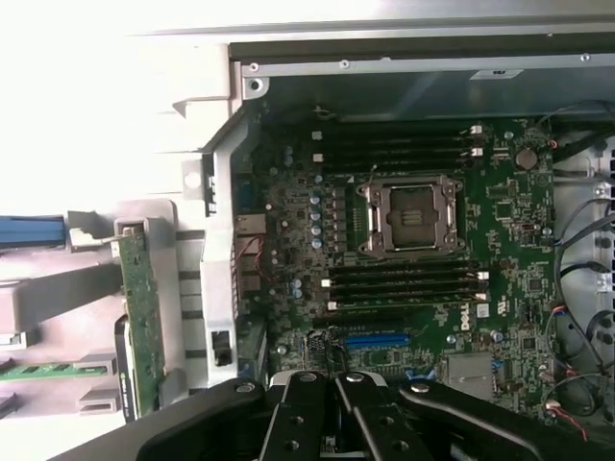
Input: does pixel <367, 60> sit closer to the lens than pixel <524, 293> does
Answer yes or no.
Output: Yes.
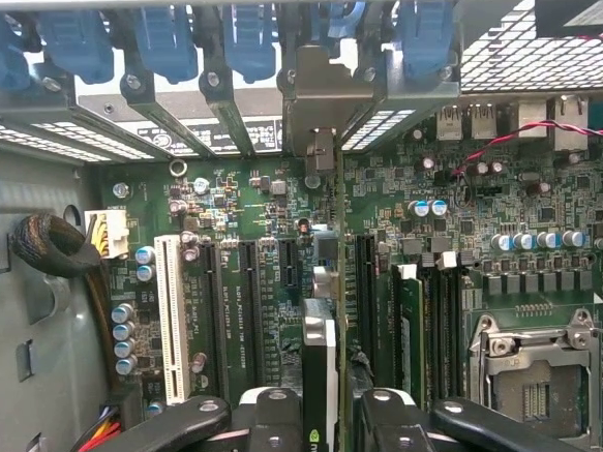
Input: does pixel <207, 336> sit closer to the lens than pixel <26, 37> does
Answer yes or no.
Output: No.
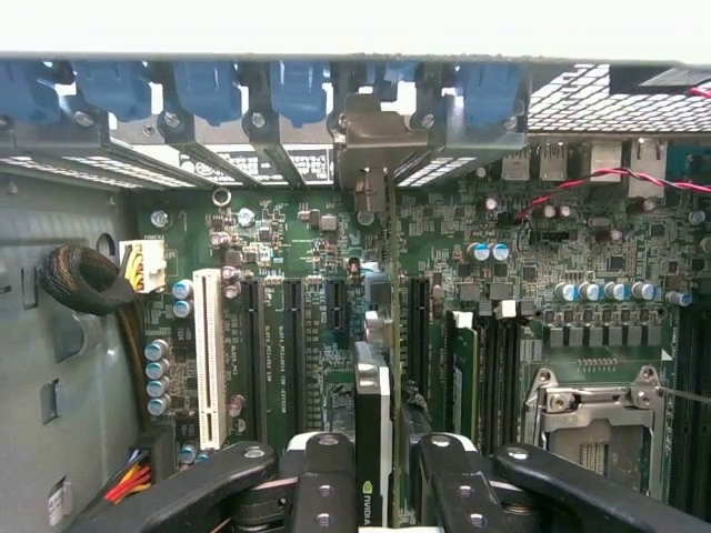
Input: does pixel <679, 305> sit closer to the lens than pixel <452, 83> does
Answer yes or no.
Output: No.
